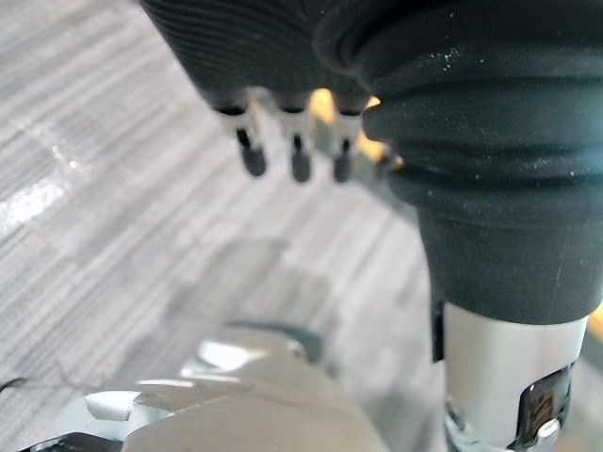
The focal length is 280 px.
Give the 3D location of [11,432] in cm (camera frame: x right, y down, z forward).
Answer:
(-44.7, 29.5, 41.2)

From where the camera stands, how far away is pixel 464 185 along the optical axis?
0.196ft

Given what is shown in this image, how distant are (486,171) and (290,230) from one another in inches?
22.63

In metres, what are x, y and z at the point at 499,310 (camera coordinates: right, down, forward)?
(0.045, 0.018, 0.069)

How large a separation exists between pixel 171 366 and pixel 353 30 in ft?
1.859

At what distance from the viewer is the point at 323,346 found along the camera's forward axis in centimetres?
56.9

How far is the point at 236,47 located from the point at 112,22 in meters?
0.873

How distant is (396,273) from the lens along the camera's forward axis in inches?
25.98

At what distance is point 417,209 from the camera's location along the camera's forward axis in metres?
0.077

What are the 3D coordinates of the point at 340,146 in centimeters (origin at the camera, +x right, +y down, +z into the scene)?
(1.7, -4.9, 15.9)

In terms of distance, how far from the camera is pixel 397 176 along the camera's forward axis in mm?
75

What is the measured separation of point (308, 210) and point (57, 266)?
0.474 metres

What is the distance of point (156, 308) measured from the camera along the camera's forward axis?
1.685ft

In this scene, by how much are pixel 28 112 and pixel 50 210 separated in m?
0.223

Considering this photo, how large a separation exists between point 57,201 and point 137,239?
157mm

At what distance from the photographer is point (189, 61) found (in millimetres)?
94

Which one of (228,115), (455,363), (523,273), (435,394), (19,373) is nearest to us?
(523,273)

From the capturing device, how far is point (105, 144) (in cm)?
58.1

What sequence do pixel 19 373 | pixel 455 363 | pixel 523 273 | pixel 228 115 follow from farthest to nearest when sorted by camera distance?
pixel 19 373
pixel 228 115
pixel 455 363
pixel 523 273

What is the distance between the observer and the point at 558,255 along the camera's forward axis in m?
0.058

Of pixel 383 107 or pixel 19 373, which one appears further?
pixel 19 373

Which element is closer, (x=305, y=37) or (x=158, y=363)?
(x=305, y=37)

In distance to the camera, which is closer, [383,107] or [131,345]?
[383,107]
